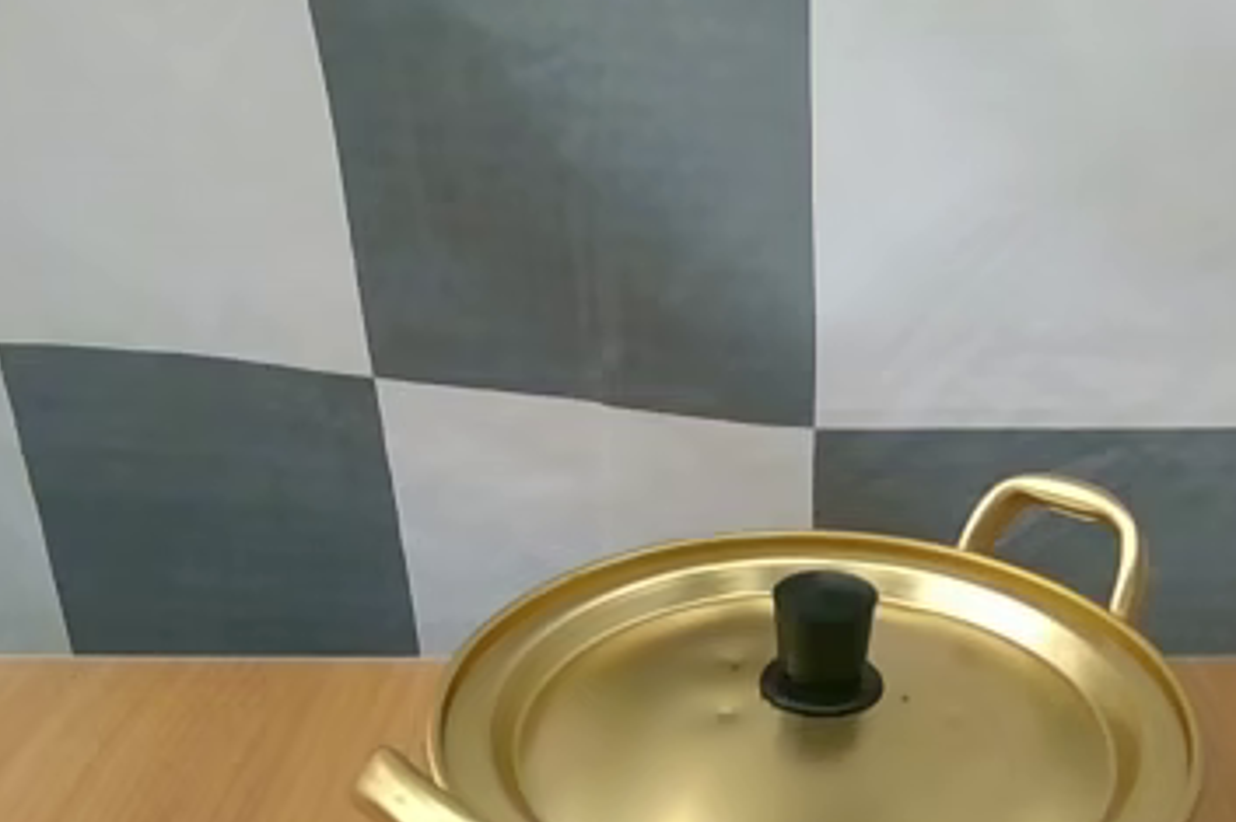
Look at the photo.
To move the knob off the picture by the shortest route, should it be slid right or left?
Answer:
right
Could the gripper sweep through the whole left half of the photo and hit the knob?
Answer:
no
